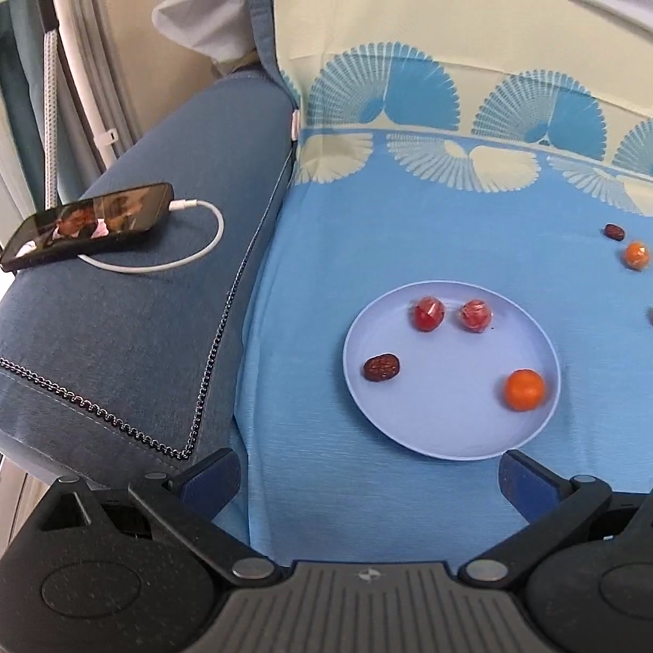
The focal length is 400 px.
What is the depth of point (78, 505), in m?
0.074
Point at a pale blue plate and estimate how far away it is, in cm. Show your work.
Pixel: (444, 408)
Opposite edges: (344, 344), (558, 397)
Span in the image = √((558 - 344)² + (397 - 344)²) = 220 px
Physical span ≈ 20.2 cm
Distance = focal length · physical span / span in the image = 400 · 20.2 / 220 = 36.7 cm
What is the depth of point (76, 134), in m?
0.545
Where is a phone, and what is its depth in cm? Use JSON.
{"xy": [118, 220], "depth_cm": 25.1}
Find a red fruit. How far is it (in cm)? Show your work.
Pixel: (430, 312)
Opposite edges: (420, 330), (435, 298)
Span in the image = √((435 - 420)² + (330 - 298)²) = 35 px
Physical span ≈ 3.5 cm
Distance = focal length · physical span / span in the image = 400 · 3.5 / 35 = 40.0 cm
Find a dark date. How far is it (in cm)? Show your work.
Pixel: (382, 367)
Opposite edges: (363, 372), (399, 363)
Span in the image = √((399 - 363)² + (372 - 363)²) = 37 px
Physical span ≈ 3.3 cm
Distance = focal length · physical span / span in the image = 400 · 3.3 / 37 = 35.7 cm
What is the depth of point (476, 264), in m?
0.468
